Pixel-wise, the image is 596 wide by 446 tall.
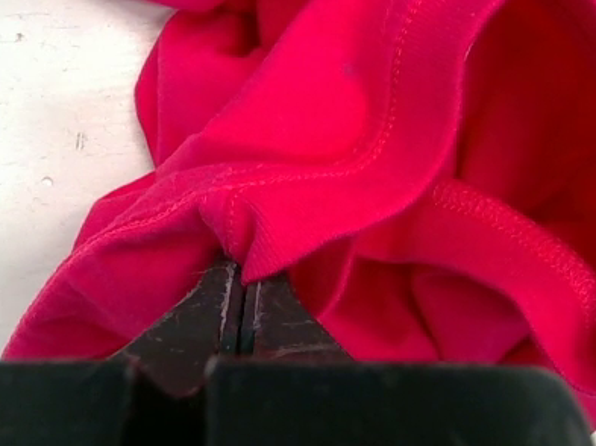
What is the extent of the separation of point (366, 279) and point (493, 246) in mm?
61

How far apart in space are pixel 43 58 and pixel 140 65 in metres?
0.037

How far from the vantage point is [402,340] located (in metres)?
0.212

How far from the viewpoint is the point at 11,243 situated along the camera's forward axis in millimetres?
226

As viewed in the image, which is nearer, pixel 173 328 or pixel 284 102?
pixel 173 328

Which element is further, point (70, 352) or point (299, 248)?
point (70, 352)

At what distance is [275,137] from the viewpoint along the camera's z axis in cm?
14.0

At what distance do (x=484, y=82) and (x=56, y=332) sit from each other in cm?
13.4

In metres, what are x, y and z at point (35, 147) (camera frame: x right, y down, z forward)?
(-0.101, -0.029, 0.225)

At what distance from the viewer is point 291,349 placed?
0.280ft

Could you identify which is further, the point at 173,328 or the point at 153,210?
the point at 153,210

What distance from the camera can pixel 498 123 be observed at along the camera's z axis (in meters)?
0.166

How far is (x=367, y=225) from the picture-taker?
0.398 ft

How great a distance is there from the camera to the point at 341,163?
0.422 ft

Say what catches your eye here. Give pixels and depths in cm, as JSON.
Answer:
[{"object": "t-shirt", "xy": [408, 116], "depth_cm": 12.7}]

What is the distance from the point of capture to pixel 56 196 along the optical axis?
22.8cm

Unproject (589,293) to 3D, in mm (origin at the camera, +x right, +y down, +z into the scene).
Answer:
(71, 17, 149)

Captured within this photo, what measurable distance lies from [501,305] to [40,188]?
0.568 feet
